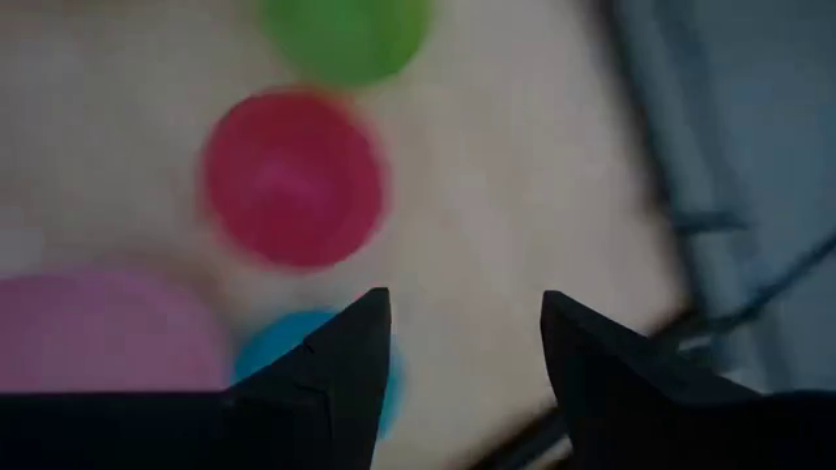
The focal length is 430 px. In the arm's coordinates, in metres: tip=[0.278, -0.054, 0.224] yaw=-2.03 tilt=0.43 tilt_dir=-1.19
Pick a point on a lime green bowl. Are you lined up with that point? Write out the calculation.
Lime green bowl: pixel (349, 41)
Going straight down, the gripper lands at: (347, 247)
Offset right in the picture ≈ 0.000 m
Offset up in the picture ≈ 0.157 m
Picture right, in the arm's axes = (cos(yaw), sin(yaw)) = (cos(-2.03), sin(-2.03)) = (-0.443, -0.896)
Picture up, in the arm's axes = (-sin(yaw), cos(yaw)) = (0.896, -0.443)
Move = offset right × picture right + offset up × picture up = 0.000 × (-0.443, -0.896) + 0.157 × (0.896, -0.443) = (0.141, -0.070) m
Target = tip + move = (0.278, -0.054) + (0.141, -0.070) = (0.419, -0.124) m
Length of the move = √(0.141² + (-0.070)²) = 0.157 m
Lined up (within 0.02 m)? 0.157 ≥ 0.02, so no
